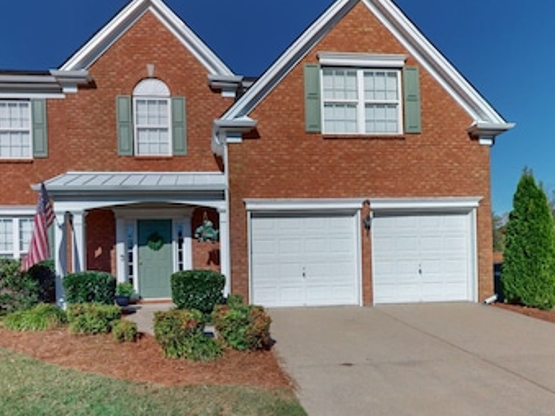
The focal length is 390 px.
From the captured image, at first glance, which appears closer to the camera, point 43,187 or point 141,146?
point 43,187

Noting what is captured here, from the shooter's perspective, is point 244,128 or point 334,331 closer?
point 334,331

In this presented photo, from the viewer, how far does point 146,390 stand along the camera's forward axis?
4.97 meters

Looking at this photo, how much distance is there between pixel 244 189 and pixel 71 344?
5.02 meters

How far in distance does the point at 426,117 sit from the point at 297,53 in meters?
3.82

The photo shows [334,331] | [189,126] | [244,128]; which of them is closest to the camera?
[334,331]

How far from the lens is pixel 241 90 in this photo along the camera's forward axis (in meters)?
12.0

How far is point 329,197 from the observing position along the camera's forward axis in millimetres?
10204

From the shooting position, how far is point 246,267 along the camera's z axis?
973 centimetres

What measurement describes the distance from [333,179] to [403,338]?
4112 mm

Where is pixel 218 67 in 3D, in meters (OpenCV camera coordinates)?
(-1.83, -4.25, 11.52)

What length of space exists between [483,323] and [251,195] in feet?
18.5

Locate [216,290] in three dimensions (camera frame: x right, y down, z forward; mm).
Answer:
(-1286, 1656, 8107)

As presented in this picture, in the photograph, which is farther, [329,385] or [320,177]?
[320,177]

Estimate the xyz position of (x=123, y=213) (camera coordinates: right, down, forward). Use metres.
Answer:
(-4.32, 0.13, 10.60)

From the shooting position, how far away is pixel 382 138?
10498 mm

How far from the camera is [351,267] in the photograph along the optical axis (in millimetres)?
10403

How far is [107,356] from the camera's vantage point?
20.0 ft

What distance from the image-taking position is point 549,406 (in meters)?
5.11

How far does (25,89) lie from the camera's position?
10.4 m

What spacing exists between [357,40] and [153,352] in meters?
8.91

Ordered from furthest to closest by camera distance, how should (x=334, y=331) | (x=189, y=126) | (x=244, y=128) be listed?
(x=189, y=126) > (x=244, y=128) > (x=334, y=331)

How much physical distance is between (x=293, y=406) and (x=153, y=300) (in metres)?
7.06
